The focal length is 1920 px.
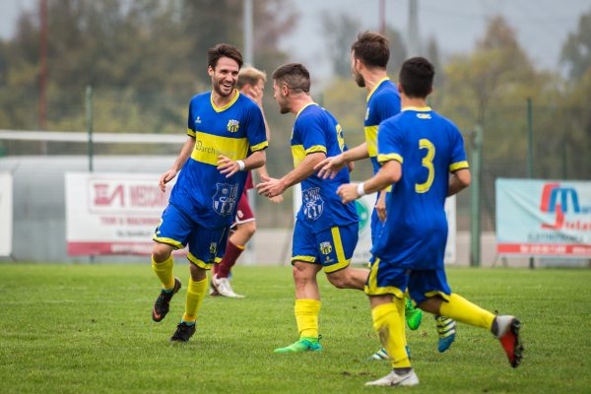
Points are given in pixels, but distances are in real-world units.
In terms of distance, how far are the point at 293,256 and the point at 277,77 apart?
1428mm

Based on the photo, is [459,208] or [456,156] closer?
[456,156]

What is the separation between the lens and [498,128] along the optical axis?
6344 centimetres

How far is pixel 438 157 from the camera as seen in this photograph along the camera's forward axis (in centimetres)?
1181

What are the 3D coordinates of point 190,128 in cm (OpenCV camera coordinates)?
(-87, -57, 1595)

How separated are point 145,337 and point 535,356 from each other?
3.68 metres

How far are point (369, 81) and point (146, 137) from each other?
30.9 metres

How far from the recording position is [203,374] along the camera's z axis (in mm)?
12539

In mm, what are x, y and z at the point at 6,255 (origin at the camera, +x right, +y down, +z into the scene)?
(-5362, 1087, 35625)

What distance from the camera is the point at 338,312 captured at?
1980cm

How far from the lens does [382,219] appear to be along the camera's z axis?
510 inches

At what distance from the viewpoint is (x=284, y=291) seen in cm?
2492

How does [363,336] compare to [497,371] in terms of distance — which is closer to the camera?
[497,371]

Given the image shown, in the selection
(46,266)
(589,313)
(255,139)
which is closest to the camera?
(255,139)

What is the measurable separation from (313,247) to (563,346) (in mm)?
2086

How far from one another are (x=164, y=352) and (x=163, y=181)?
2.15m

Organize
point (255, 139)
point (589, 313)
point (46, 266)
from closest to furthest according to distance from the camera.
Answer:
point (255, 139)
point (589, 313)
point (46, 266)

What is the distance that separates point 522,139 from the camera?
58.7 m

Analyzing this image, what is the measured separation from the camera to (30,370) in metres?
12.8

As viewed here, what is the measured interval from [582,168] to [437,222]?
3740 centimetres

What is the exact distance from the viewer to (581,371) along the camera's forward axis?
12.6 metres

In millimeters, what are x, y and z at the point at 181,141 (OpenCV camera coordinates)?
(-2697, -1319, 45531)

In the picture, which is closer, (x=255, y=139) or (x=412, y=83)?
(x=412, y=83)
